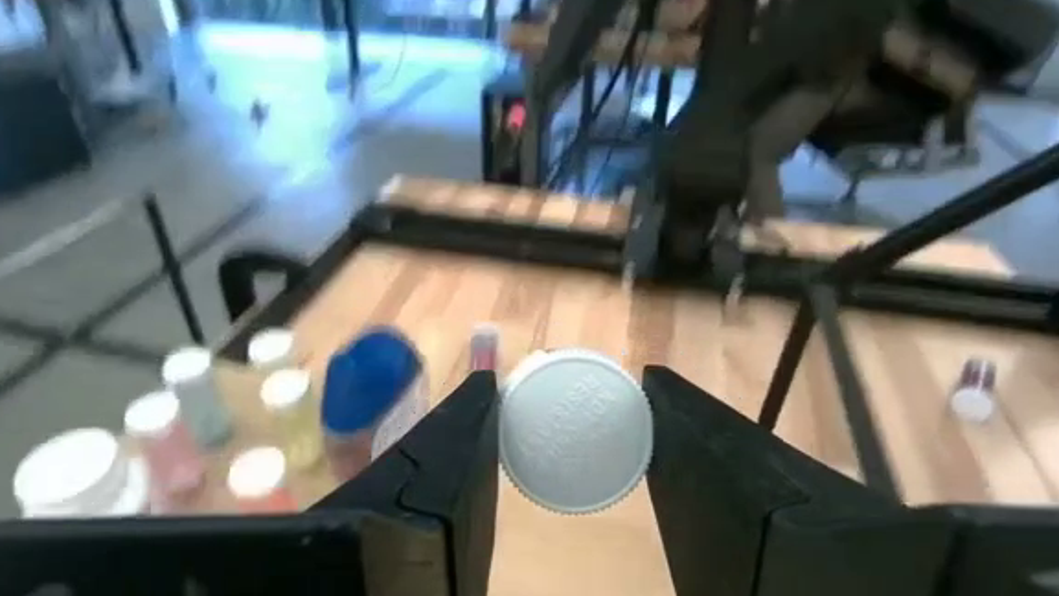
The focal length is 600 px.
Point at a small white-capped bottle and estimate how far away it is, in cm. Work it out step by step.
Pixel: (576, 435)
Edges: (575, 348), (575, 514)
Size in pixels = 514 - 348 = 166 px
Real size ≈ 2.6 cm
Distance = focal length * real size / size in pixels = 600 * 2.6 / 166 = 9.4 cm
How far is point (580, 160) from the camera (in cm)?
281.9
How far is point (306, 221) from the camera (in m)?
2.612
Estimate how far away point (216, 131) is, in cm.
357.7
